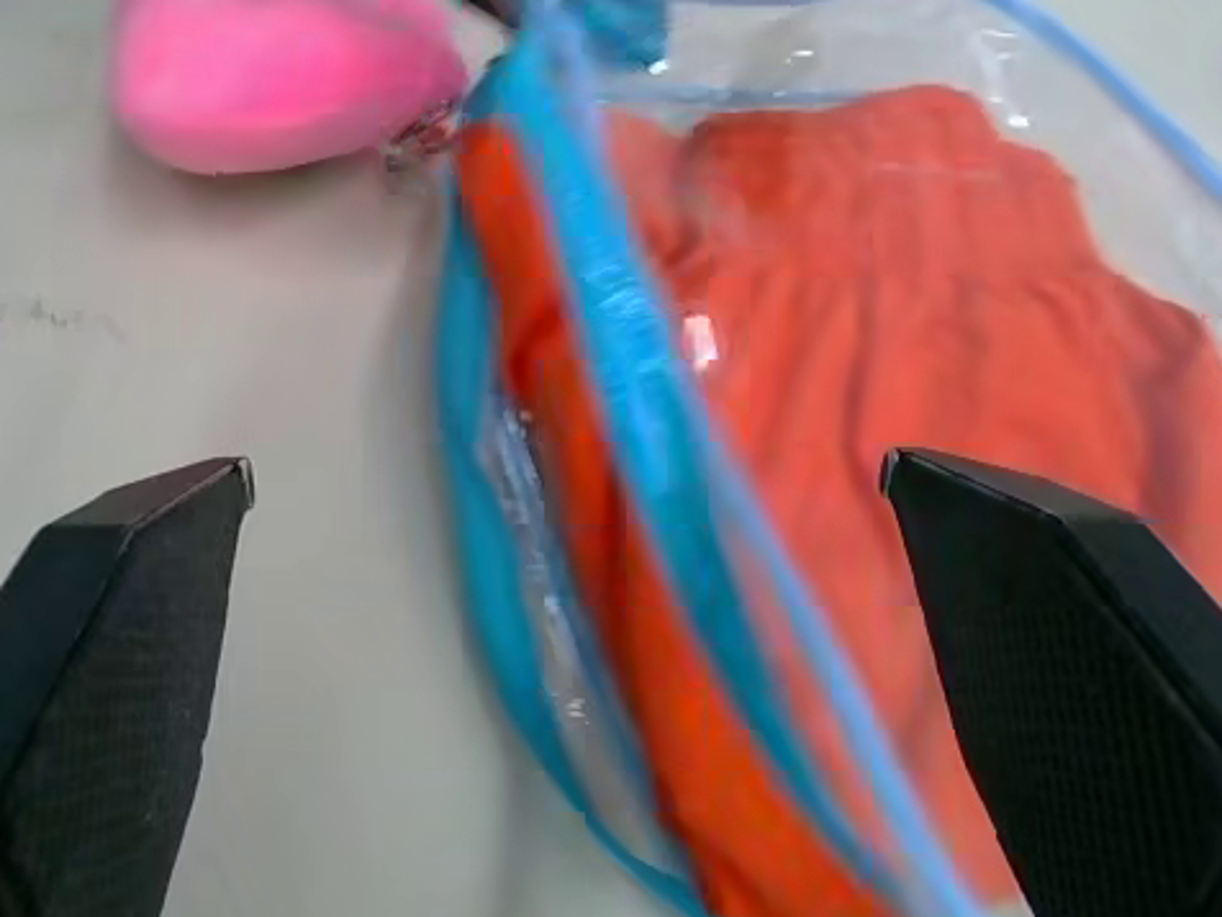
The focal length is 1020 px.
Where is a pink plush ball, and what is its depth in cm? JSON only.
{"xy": [263, 55], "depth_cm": 24.8}
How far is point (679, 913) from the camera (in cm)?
17.9
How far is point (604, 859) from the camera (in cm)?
18.5
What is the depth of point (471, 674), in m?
0.207
